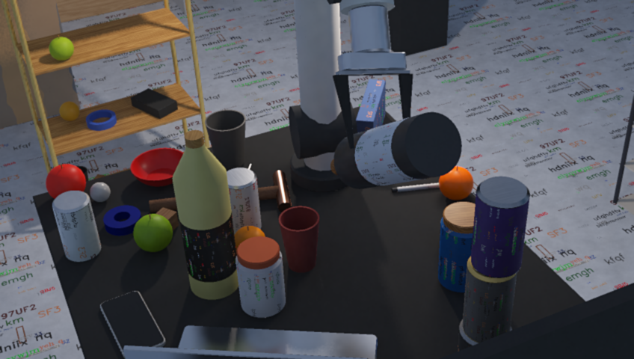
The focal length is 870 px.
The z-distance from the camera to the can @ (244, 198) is 159 cm.
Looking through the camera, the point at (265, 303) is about 145 cm away.
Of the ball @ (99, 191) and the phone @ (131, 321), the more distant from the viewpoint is the ball.
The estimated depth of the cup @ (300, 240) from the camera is 151 cm.
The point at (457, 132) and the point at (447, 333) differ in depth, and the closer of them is the point at (457, 132).
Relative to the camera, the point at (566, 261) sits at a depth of 275 cm.
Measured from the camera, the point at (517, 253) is 111 cm away.
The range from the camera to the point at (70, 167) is 174 cm.
